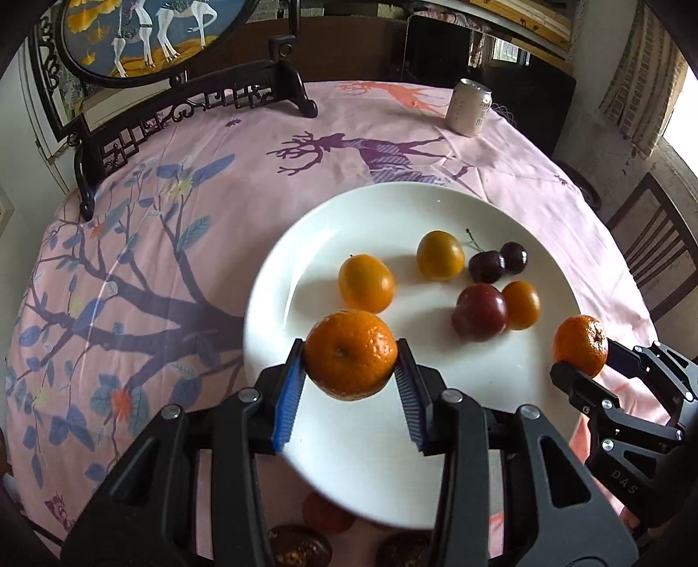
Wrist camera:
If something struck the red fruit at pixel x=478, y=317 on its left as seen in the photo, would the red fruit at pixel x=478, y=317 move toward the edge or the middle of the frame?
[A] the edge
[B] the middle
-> A
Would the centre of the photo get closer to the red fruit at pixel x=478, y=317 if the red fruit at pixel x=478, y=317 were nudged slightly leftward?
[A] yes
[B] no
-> A
